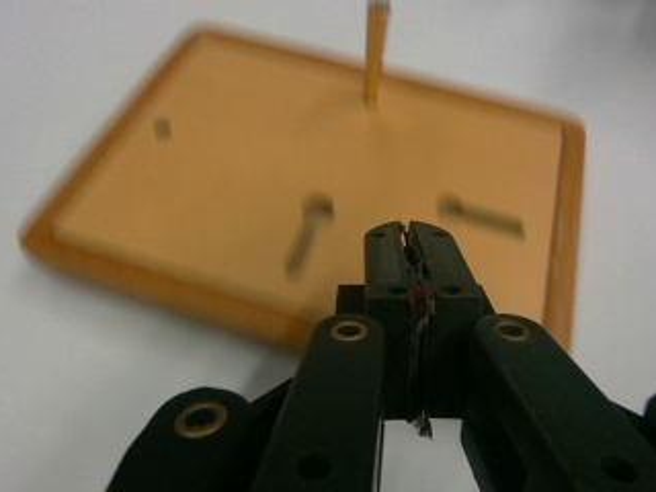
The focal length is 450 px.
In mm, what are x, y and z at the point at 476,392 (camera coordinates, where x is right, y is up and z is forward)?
(25, -25, 73)

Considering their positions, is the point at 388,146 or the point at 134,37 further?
the point at 134,37

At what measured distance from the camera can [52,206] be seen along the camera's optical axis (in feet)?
0.508

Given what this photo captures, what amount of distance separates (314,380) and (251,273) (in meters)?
0.084

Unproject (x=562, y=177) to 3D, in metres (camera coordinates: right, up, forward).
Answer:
(0.090, 0.026, 0.164)

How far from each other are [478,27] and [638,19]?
3.74 inches

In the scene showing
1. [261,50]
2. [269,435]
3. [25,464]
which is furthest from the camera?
[261,50]

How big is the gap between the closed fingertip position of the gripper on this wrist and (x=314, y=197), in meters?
0.055

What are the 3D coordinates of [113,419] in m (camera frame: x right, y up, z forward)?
(-0.065, -0.053, 0.140)

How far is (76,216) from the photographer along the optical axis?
6.00 inches

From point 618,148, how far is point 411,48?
111 millimetres

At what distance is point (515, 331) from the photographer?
0.070 metres

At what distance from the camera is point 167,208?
0.505ft

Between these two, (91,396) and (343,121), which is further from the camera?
(343,121)

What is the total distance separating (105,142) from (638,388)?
0.674ft

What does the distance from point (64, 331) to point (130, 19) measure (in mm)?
170

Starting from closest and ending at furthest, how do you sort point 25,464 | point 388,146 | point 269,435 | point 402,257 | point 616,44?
1. point 269,435
2. point 402,257
3. point 25,464
4. point 388,146
5. point 616,44

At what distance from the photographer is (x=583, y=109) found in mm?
203

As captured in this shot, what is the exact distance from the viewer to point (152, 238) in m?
0.147

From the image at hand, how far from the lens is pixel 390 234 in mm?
103

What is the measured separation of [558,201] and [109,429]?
0.168 meters

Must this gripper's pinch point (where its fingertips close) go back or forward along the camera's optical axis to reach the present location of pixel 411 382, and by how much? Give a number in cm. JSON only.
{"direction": "back", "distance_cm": 3.4}

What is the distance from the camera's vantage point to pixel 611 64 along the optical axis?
0.718 ft

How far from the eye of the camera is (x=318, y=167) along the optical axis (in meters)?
0.162

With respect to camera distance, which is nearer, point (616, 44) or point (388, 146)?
point (388, 146)

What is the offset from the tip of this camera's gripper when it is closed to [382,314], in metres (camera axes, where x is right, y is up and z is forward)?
(-0.009, -0.004, -0.035)

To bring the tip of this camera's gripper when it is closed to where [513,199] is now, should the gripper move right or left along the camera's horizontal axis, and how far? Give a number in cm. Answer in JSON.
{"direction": "right", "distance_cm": 4.9}
